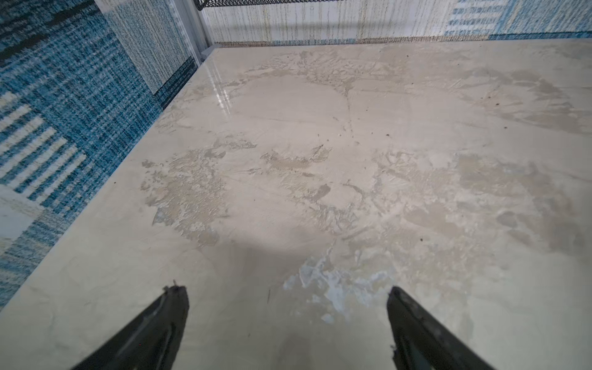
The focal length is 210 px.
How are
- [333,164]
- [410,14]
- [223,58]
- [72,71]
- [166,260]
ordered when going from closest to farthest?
[166,260] < [333,164] < [72,71] < [410,14] < [223,58]

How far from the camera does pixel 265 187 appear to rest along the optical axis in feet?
0.666

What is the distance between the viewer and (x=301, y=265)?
0.157 meters

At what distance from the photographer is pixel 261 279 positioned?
155 millimetres

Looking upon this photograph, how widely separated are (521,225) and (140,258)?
0.986ft

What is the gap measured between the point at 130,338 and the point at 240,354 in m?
0.092

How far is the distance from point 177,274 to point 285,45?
0.381 metres

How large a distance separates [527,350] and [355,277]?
0.094 meters

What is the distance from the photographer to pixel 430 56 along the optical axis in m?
0.292

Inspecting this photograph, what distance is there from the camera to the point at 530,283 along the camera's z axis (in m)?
0.132

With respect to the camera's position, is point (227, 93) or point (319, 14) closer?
point (227, 93)

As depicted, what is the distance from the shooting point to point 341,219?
174 millimetres

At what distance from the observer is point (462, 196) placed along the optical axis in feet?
0.562

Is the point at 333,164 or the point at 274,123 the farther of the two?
the point at 274,123

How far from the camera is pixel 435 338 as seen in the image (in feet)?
0.226

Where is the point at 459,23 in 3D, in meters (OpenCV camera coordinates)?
(0.259, -0.218, 0.309)

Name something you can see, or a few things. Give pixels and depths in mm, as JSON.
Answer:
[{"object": "table", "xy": [319, 128], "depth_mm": 240}]

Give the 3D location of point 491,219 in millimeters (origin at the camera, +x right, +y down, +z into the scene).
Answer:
(156, 28, 158)
